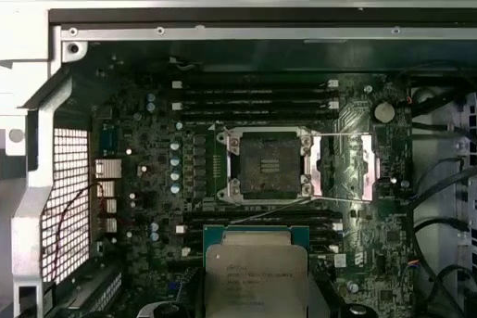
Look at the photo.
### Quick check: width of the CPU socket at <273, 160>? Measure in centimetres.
Probably around 8.7 centimetres.

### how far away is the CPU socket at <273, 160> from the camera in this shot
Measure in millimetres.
It's roughly 360 millimetres from the lens.

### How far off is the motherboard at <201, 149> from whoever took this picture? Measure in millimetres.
It's about 356 millimetres away.

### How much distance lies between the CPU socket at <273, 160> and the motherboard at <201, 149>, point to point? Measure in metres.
Roughly 0.071 metres.

